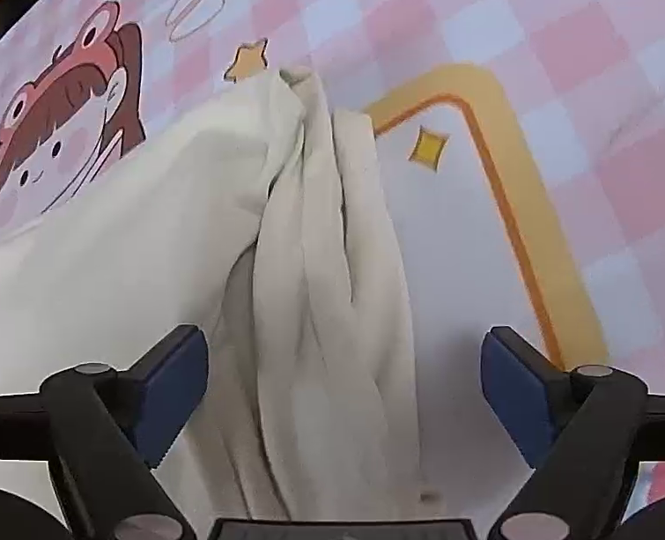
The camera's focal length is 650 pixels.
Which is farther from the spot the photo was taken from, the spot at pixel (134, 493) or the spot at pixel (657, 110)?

the spot at pixel (657, 110)

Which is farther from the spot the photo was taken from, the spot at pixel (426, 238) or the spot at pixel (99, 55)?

the spot at pixel (99, 55)

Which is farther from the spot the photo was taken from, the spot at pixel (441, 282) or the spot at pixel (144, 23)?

the spot at pixel (144, 23)

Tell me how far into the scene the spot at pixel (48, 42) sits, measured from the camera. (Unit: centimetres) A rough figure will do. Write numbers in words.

forty-five centimetres

